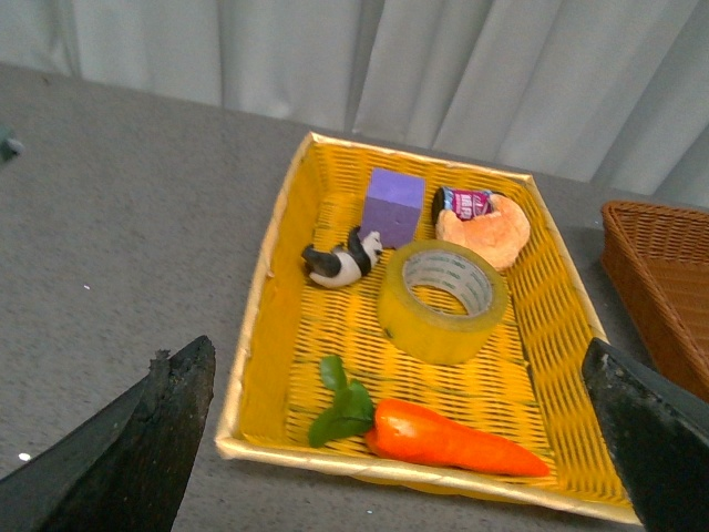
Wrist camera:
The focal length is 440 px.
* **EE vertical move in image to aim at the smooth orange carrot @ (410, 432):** Down
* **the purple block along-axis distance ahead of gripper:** 34.8 cm
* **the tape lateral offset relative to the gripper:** Right 5.8 cm
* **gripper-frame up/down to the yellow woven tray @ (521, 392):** Down 21.5 cm
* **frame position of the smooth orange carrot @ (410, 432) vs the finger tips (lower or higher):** Lower
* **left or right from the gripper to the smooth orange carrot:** Right
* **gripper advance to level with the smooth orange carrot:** 13.0 cm
